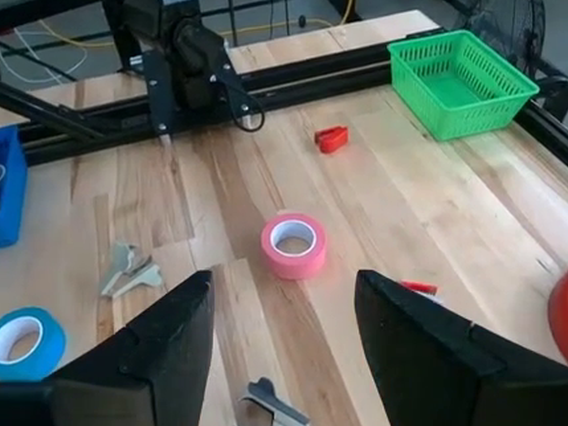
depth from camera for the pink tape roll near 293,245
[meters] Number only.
0.430

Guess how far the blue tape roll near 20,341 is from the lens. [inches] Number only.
14.4

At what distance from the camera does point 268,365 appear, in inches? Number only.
13.8

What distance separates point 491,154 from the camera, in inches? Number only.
20.0

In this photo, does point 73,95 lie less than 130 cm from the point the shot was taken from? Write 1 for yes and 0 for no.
1

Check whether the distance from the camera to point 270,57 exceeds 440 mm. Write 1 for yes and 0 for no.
1

